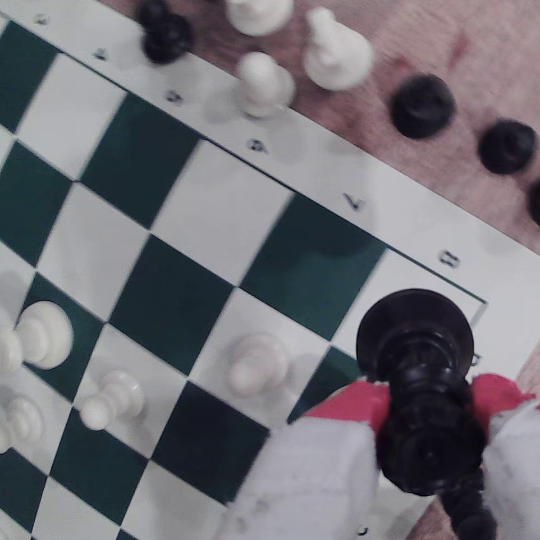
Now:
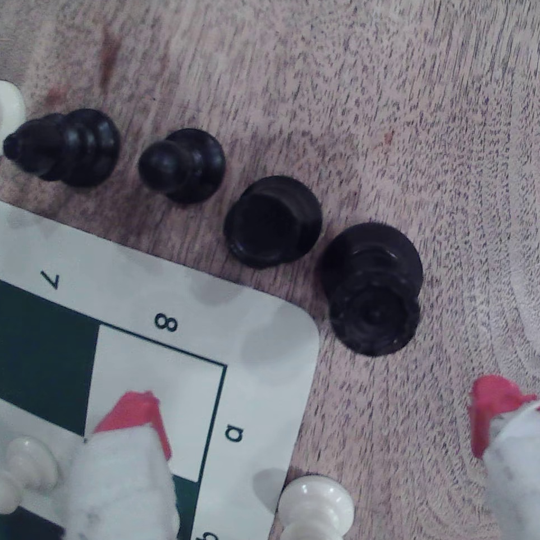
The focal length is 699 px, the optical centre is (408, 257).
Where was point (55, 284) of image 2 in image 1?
[356, 207]
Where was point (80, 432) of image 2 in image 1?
[329, 339]
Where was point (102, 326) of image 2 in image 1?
[389, 250]
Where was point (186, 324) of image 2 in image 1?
[466, 264]
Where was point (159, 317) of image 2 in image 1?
[445, 254]
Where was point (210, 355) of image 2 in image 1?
[476, 292]
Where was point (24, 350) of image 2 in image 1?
[305, 255]
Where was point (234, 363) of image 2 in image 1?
[493, 302]
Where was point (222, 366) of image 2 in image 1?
[482, 303]
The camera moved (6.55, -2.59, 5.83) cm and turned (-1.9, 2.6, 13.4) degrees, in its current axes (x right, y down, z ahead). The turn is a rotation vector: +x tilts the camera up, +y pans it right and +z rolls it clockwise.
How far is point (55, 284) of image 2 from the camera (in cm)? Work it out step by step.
Same point in image 1: (356, 207)
Lens distortion: too large to triangulate
Estimated depth: about 16.6 cm
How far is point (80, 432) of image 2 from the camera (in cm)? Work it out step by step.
Same point in image 1: (329, 339)
Lens distortion: too large to triangulate
Estimated depth: about 17.2 cm
